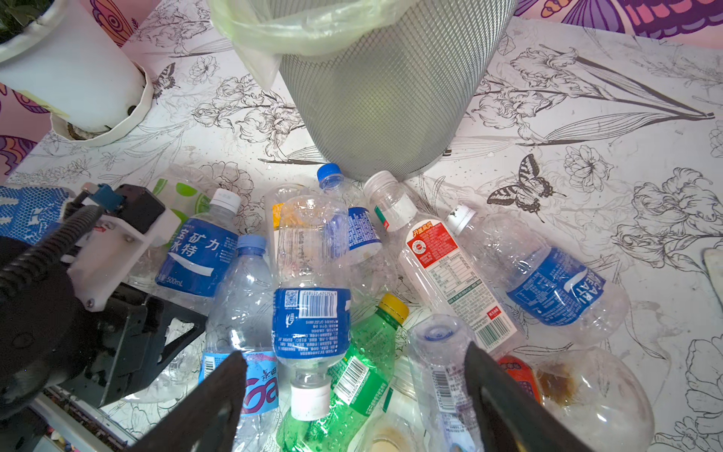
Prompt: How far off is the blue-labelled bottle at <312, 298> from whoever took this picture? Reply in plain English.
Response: Depth: 0.195m.

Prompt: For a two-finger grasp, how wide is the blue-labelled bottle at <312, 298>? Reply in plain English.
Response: I'd estimate 0.060m.

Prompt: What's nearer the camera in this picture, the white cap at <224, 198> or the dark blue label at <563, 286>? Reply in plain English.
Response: The dark blue label is closest.

